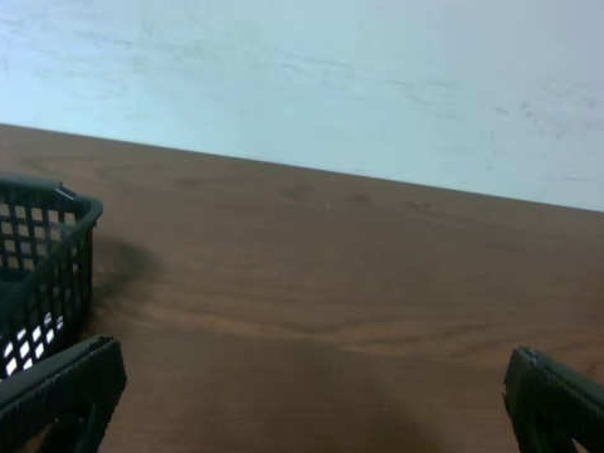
TCP to the black basket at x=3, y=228 along tool axis: 206 mm
the black basket side relative to gripper (left/right): Left
